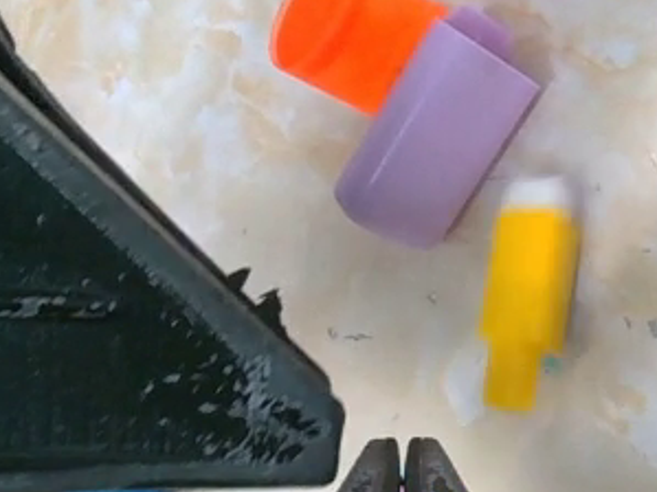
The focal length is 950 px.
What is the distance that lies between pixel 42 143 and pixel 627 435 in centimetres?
10.3

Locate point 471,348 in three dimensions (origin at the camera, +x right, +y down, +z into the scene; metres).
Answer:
(0.028, 0.020, 0.180)

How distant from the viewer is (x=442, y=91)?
172 mm

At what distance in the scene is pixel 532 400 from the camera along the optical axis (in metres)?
0.17

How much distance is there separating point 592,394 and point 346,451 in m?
0.06

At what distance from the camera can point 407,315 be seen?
0.629ft

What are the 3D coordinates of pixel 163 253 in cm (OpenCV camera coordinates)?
(-2.0, 0.1, 12.4)

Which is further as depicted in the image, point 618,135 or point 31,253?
point 618,135

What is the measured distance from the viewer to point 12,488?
0.388 ft

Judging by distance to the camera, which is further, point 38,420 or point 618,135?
point 618,135

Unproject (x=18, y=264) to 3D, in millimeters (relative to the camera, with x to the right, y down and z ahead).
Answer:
(-38, 3, 122)

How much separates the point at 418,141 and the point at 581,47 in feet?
0.12

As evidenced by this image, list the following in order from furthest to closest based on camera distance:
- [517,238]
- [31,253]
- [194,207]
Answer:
[194,207], [517,238], [31,253]

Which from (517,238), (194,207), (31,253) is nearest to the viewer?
(31,253)

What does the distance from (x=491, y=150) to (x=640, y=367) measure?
4.9cm

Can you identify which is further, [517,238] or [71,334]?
[517,238]

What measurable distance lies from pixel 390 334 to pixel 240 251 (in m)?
0.05

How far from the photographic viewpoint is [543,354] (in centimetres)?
16.6

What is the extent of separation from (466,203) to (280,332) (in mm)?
64

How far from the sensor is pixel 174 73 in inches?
10.02

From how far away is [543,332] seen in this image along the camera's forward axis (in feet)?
0.53

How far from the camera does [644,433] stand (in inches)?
6.08

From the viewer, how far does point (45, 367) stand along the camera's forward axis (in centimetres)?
12.3
